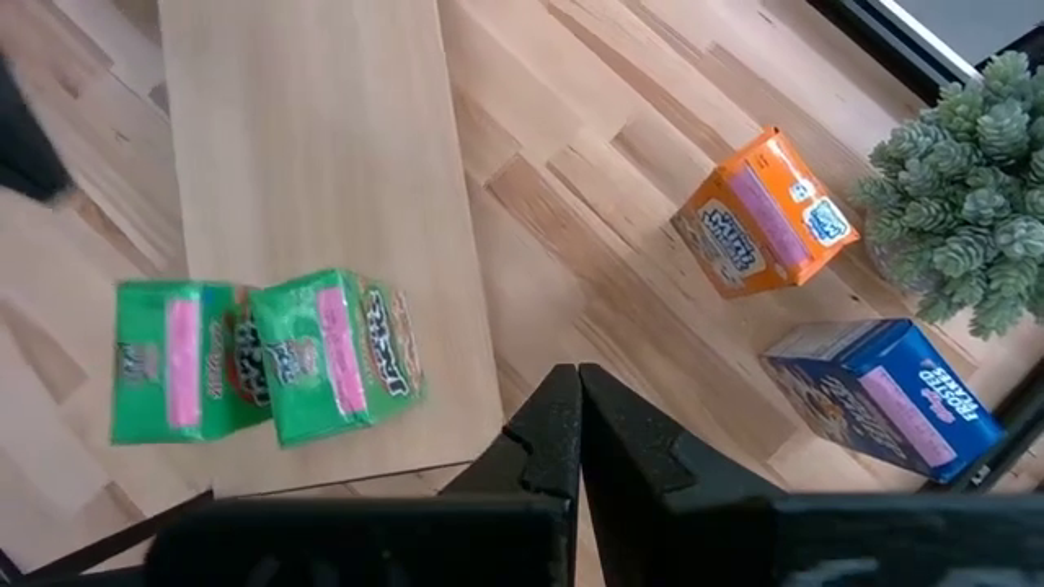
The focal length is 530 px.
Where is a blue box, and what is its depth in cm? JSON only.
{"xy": [871, 385], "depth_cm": 26.0}
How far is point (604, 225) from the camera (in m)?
0.397
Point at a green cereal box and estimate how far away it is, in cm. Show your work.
Pixel: (343, 364)
Endpoints: (317, 272), (356, 427)
Size in the image = sqrt((356 - 317)^2 + (427 - 272)^2) = 160 px
Real size: about 7.0 cm
Depth = focal length * real size / size in the image = 530 * 7.0 / 160 = 23.2 cm
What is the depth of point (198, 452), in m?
0.396
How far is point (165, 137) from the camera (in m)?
0.416
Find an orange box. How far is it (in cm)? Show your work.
Pixel: (762, 227)
Endpoints: (717, 168), (803, 281)
Size in the image = sqrt((803 - 717)^2 + (281 - 168)^2) = 142 px
Real size: about 7.3 cm
Depth = focal length * real size / size in the image = 530 * 7.3 / 142 = 27.2 cm
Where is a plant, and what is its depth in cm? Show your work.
Pixel: (951, 198)
Endpoints: (948, 85), (948, 318)
Size in the image = 318 - 85 = 233 px
Real size: about 13.2 cm
Depth = focal length * real size / size in the image = 530 * 13.2 / 233 = 30.0 cm
